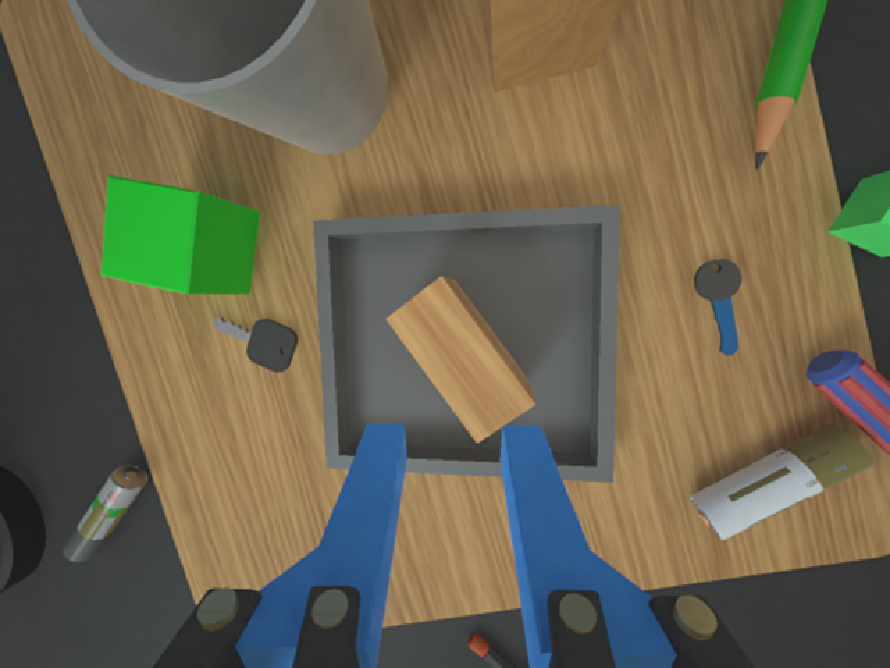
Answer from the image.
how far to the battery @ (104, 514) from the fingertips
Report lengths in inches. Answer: Roughly 10.3 inches
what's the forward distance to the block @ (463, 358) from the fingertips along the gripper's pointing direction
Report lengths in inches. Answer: Roughly 2.7 inches
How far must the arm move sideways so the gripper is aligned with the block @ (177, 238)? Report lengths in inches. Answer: 4.9 inches left
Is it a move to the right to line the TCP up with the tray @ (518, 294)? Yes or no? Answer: Yes
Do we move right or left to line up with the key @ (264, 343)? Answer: Left
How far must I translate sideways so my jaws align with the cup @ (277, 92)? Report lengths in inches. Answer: 2.3 inches left
